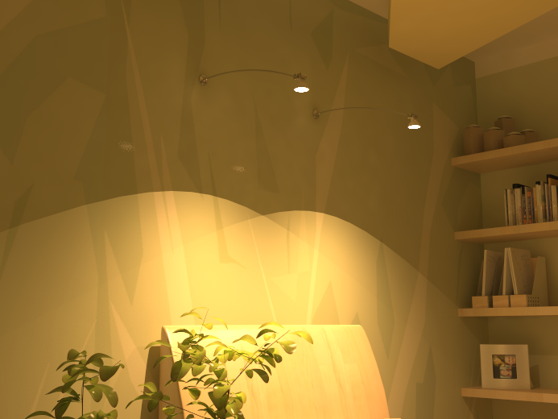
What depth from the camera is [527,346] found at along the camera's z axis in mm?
3547

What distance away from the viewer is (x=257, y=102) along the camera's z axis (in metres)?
2.84

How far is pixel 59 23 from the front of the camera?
7.44ft

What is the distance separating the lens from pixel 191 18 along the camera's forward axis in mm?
2654

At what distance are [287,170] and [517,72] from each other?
68.7 inches

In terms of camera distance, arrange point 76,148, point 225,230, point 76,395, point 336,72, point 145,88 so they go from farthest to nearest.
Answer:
point 336,72
point 225,230
point 145,88
point 76,148
point 76,395

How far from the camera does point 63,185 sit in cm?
221

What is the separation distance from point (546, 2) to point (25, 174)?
2066 millimetres

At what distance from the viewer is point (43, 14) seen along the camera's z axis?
224 cm

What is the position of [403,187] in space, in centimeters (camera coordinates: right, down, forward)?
(61, -11, 348)

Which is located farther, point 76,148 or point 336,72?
point 336,72

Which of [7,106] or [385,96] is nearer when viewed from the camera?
[7,106]

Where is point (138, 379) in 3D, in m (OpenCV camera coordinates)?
(-0.45, 0.55, 2.32)

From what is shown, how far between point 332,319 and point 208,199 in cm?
80

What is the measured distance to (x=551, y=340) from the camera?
11.9 ft

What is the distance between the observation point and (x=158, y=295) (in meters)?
2.41

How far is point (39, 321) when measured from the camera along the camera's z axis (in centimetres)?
211

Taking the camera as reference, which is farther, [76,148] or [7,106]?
[76,148]

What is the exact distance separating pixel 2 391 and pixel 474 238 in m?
2.48

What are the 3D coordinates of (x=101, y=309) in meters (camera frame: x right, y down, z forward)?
(-0.56, 0.31, 2.26)

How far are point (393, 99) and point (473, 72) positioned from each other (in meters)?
0.86

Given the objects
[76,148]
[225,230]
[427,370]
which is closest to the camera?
[76,148]

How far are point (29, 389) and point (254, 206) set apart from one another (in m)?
1.08
